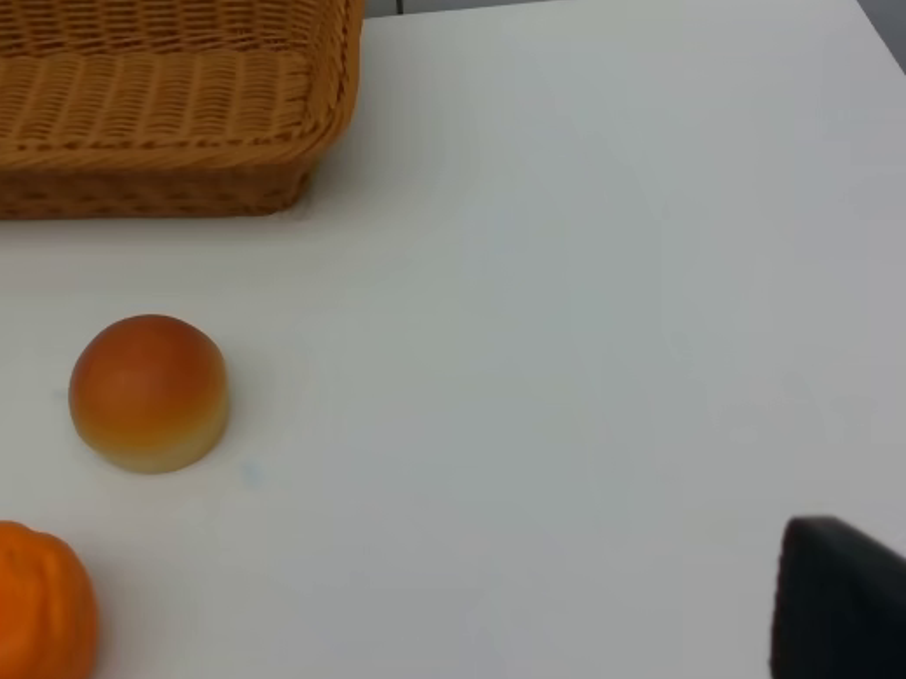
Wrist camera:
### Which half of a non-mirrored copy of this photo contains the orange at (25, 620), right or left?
left

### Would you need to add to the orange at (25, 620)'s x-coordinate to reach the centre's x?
yes

